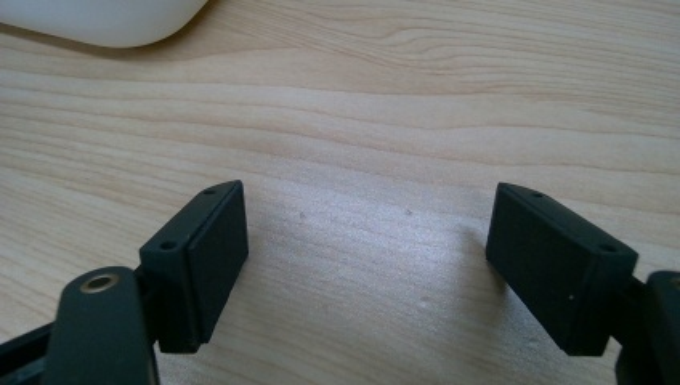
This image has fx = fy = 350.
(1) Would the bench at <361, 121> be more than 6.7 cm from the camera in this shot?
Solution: yes
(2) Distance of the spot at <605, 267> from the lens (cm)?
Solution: 6.3 cm
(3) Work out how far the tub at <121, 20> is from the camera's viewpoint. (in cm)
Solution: 14.1 cm
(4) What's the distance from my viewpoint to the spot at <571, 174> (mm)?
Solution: 123 mm
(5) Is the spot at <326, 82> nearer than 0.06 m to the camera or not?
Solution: no
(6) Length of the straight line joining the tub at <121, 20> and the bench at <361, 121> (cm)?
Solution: 10.7 cm
